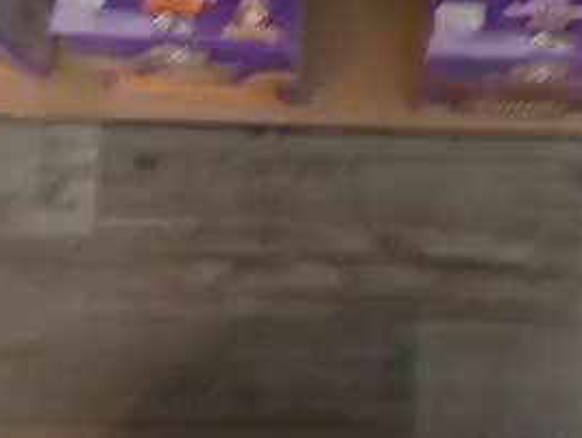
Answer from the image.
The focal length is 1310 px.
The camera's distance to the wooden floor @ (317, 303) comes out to forty inches.
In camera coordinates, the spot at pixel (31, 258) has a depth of forty inches.
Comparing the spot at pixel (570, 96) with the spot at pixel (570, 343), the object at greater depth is the spot at pixel (570, 343).
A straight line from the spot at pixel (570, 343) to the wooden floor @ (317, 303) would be eight inches long.
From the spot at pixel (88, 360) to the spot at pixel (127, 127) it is seven inches.
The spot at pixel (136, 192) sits forty inches from the camera.
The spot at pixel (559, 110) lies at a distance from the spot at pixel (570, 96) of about two inches.
